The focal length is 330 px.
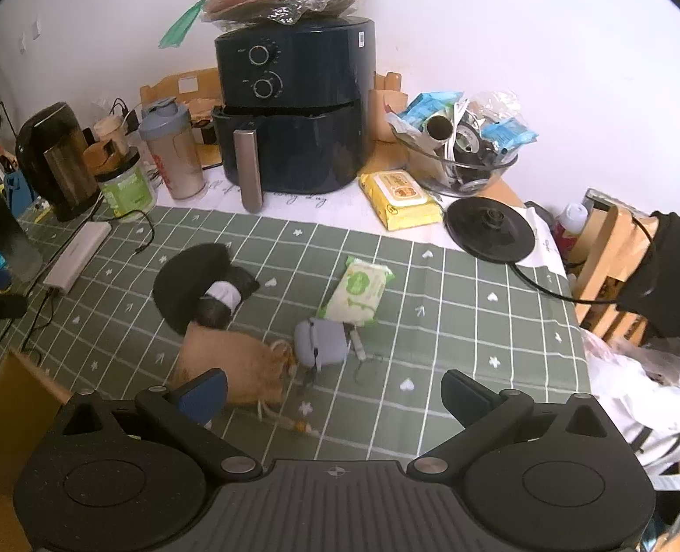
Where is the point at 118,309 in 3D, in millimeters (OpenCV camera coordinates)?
(-323, 45, 399)

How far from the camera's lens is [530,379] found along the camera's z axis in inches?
12.68

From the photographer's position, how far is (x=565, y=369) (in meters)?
0.325

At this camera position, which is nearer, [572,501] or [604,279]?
[572,501]

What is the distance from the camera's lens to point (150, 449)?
51 millimetres

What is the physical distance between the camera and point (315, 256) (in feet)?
1.492

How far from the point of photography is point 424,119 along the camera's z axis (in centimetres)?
46.2

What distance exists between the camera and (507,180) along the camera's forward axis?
75.3 centimetres

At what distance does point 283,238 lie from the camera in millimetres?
482

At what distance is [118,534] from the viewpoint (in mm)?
28

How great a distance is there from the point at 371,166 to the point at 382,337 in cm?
36.8

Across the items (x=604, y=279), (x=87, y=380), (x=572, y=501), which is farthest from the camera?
(x=604, y=279)

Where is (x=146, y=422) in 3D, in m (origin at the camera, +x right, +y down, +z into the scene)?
(-0.051, 0.038, 0.070)

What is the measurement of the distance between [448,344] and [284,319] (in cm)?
19.5

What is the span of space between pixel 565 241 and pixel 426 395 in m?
0.611

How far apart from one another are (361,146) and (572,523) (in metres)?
0.572

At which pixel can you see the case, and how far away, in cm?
(323, 344), 33.8 cm

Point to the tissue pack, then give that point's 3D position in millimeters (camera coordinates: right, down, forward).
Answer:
[358,291], at (21, 18, 375)

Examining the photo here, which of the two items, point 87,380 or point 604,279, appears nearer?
point 87,380

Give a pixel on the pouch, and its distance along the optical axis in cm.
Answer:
(240, 361), 32.6 cm
